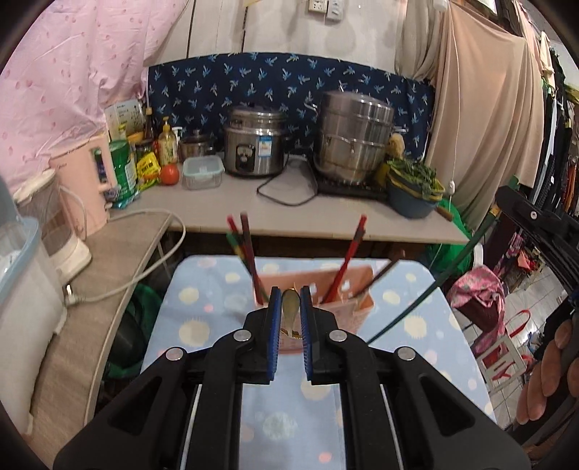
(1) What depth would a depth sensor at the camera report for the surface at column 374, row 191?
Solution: About 777 mm
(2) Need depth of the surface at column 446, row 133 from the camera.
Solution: About 818 mm
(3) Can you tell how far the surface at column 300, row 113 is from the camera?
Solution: About 933 mm
